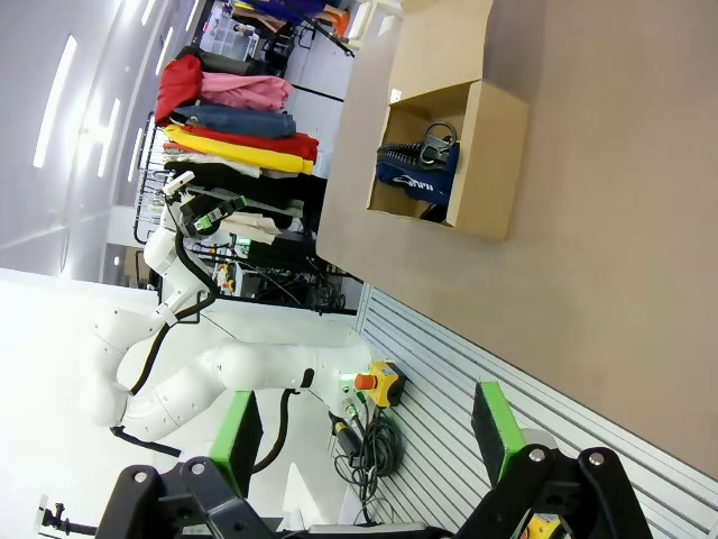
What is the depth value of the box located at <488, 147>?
about 0.44 m
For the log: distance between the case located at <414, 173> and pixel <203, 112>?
about 1.69 m
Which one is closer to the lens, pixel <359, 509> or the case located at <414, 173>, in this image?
the case located at <414, 173>
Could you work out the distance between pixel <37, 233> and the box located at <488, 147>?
about 3.68 m
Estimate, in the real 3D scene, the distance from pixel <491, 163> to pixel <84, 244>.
about 5.20 m
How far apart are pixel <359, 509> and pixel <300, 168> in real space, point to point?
about 1.55 m
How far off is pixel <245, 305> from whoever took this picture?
about 1.22 m
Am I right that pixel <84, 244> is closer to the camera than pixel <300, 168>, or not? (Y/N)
N
